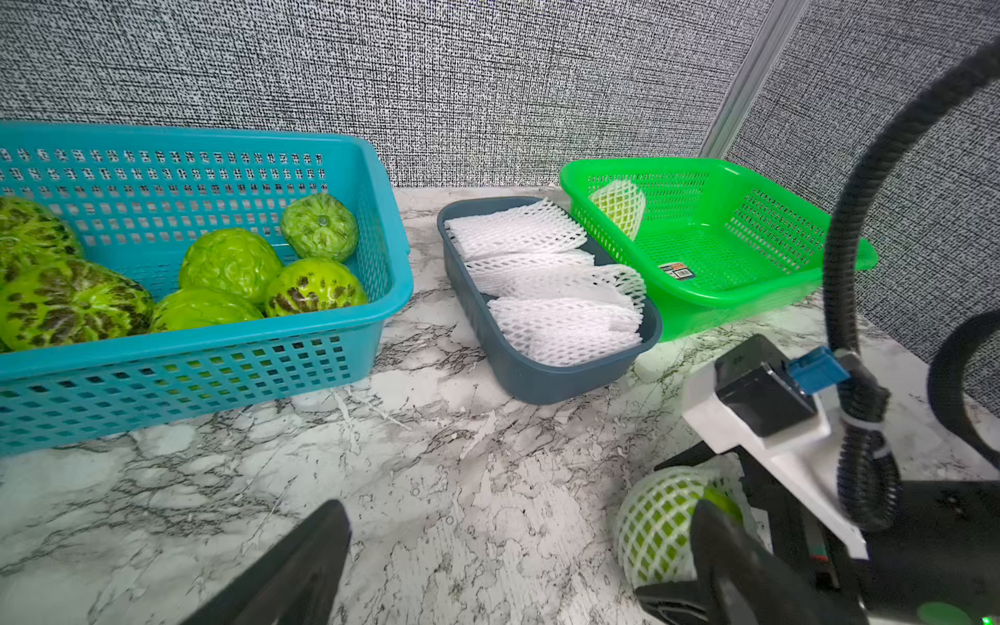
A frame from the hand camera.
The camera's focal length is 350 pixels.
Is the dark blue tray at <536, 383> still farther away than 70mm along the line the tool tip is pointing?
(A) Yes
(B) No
(A) Yes
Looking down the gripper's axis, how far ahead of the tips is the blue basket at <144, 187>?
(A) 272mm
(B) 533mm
(A) 272mm
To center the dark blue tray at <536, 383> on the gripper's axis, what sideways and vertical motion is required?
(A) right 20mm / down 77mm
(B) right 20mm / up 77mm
(A) right 20mm / down 77mm
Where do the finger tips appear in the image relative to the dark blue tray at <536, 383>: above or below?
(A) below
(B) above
(A) below
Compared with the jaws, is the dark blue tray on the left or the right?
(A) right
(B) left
(A) right
